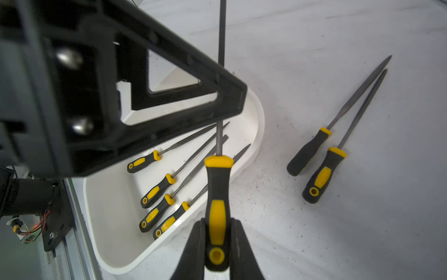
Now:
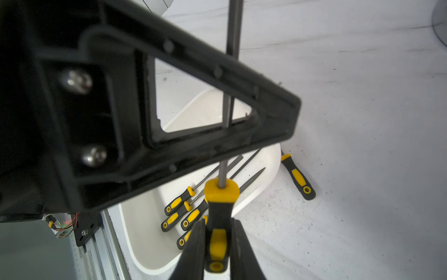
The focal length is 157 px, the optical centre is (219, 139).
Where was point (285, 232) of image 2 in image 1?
[275, 215]
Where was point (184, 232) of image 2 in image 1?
[162, 222]
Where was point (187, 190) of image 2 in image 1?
[166, 178]
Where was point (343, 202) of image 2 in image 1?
[339, 176]
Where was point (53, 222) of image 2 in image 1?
[19, 226]
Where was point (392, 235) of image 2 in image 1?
[395, 208]
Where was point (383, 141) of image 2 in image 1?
[379, 105]
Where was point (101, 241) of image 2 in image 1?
[73, 244]
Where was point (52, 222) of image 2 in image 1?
[17, 227]
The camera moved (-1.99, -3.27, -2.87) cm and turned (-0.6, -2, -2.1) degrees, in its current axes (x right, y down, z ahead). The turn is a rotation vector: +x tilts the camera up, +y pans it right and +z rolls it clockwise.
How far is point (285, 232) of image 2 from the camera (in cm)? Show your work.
In image 1: (275, 215)
Lens distortion: small, but non-square pixels can throw off triangulation
Estimated depth ≈ 20.9 cm
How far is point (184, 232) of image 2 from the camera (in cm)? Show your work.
In image 1: (162, 222)
Lens distortion: small, but non-square pixels can throw off triangulation
Estimated depth ≈ 26.1 cm
